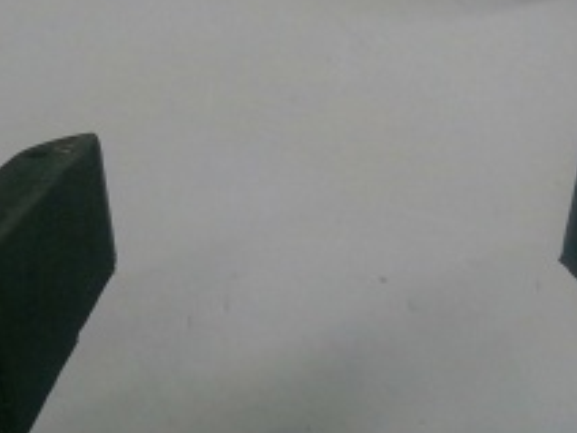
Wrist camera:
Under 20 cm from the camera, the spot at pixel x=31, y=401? Yes.
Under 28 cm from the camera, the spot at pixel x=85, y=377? Yes.
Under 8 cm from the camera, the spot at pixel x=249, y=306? No.
